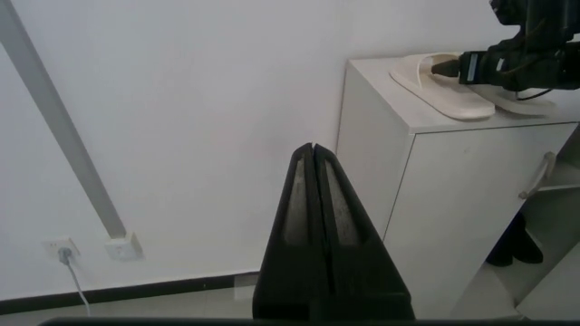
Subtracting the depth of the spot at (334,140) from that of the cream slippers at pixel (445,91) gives -22.5 centimeters.
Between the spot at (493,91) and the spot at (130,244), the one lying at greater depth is the spot at (130,244).
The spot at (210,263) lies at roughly 86.0 centimeters from the camera.
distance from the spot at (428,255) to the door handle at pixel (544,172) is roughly 21.9 centimeters
